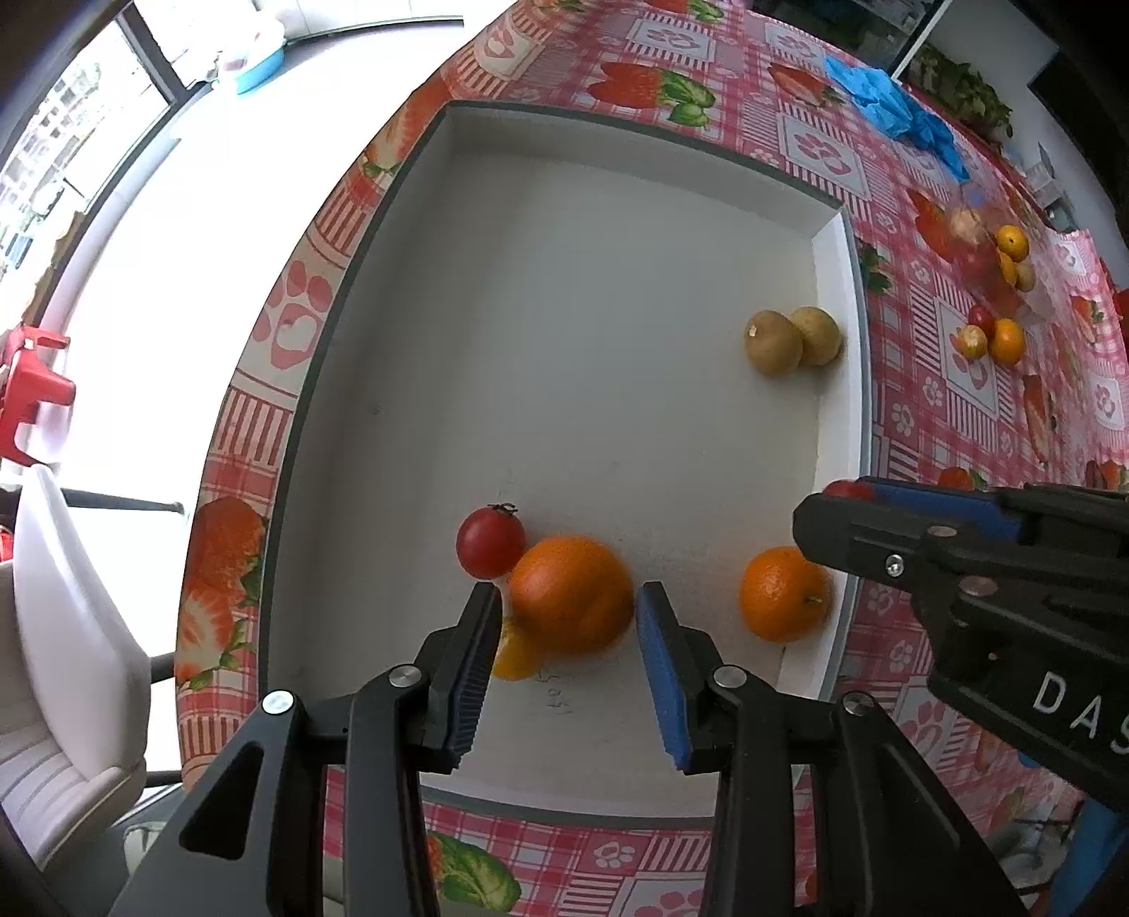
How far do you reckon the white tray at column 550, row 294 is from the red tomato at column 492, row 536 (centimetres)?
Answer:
11
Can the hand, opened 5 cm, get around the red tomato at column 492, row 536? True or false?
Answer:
True
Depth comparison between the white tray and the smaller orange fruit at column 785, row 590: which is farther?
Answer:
white tray
